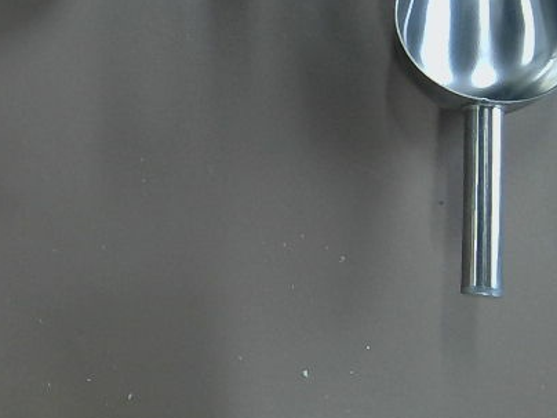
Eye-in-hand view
the metal scoop at (490, 8) camera distance - 352 mm
the point at (139, 262) distance from viewpoint - 357 mm
the point at (490, 31) depth estimate - 350 mm
